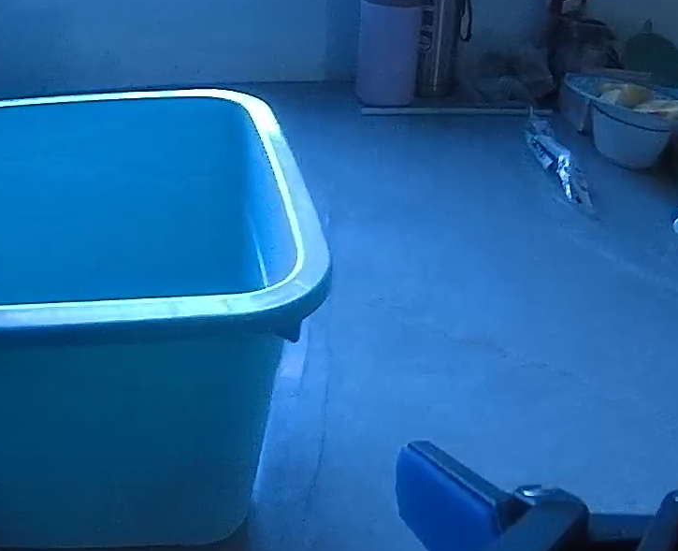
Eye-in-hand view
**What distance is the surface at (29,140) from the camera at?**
about 15.5 in

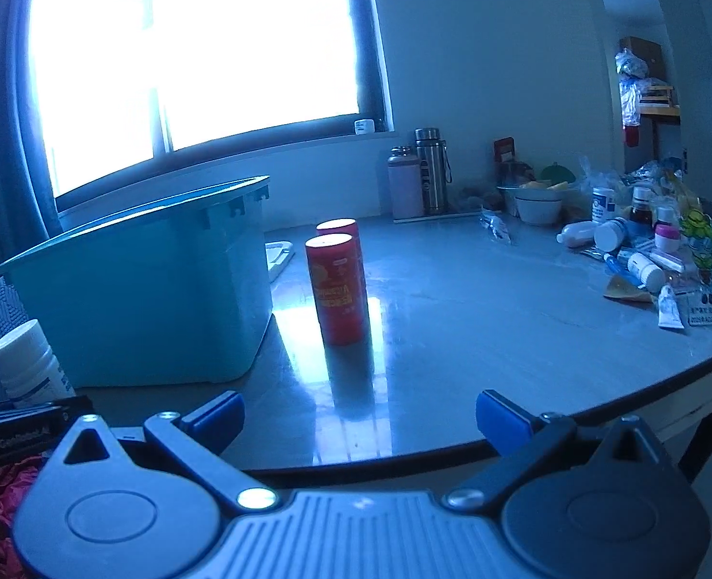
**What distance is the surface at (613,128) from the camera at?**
about 37.0 in

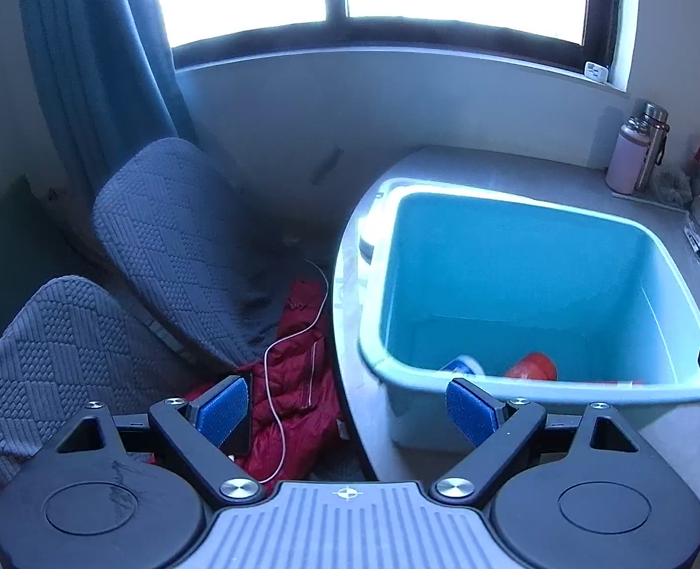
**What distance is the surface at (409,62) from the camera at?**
about 28.7 in

